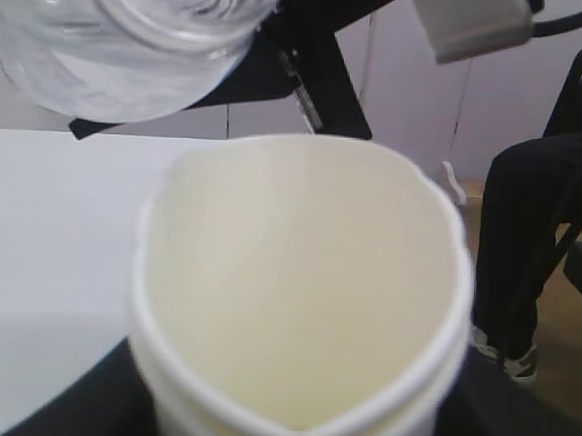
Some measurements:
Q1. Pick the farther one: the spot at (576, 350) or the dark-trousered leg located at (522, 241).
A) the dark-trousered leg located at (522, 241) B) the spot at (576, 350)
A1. B)

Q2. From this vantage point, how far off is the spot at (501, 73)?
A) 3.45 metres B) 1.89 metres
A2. B)

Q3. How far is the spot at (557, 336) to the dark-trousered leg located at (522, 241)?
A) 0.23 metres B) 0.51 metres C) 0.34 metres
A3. B)

